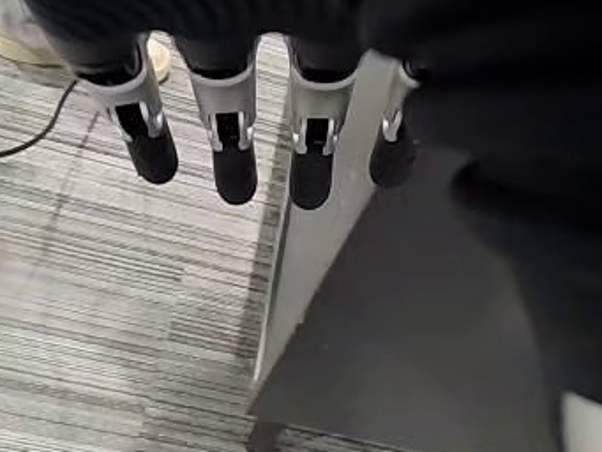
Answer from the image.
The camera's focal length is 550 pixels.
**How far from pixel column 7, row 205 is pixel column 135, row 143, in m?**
I'd say 0.594 metres.

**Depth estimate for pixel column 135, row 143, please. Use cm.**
Somewhere near 15.8 centimetres.

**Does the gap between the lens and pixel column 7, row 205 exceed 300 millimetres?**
Yes

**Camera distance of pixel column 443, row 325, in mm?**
Approximately 249 millimetres.

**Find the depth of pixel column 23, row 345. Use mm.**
It's 589 millimetres away.

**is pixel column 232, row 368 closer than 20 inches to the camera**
No

